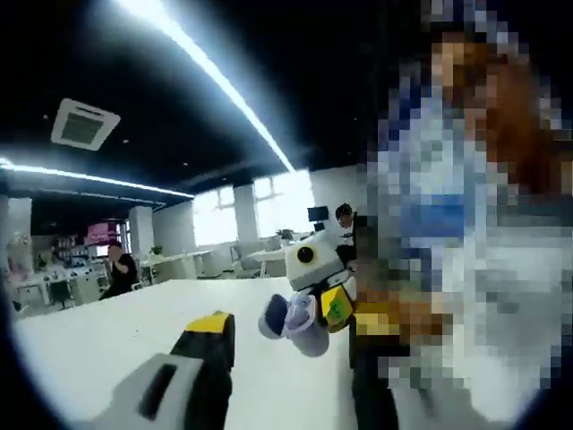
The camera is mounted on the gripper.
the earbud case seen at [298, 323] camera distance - 0.12 meters
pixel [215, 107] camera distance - 1.94 meters
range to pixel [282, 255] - 2.39 meters
